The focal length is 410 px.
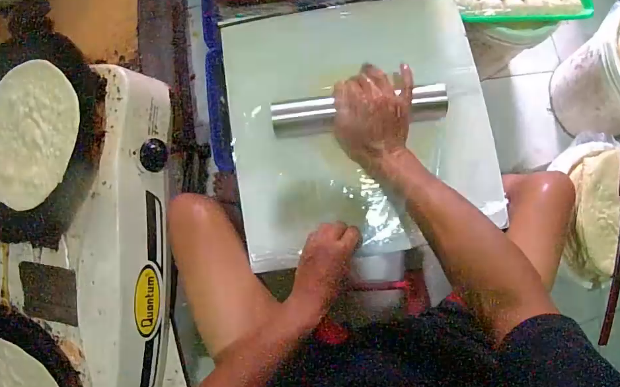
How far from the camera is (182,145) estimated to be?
994mm

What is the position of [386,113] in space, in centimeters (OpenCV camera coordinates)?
(10.0, -10.3, 51.6)

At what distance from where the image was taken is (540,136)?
104.8cm

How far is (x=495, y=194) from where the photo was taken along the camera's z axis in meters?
0.563

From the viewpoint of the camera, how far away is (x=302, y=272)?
51.3 cm

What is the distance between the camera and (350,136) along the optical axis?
1.752ft

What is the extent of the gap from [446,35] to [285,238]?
414mm

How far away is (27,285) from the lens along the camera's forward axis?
537 mm

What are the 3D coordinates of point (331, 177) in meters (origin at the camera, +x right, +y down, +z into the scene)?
(0.032, -0.024, 0.601)

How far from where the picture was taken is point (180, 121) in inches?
39.54

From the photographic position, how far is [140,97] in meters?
0.559

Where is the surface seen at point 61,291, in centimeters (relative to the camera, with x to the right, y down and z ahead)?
(-38.2, 16.1, 53.3)

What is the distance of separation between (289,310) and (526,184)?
40.3cm

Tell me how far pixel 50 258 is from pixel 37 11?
47.6 cm

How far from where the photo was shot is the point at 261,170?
23.71 inches
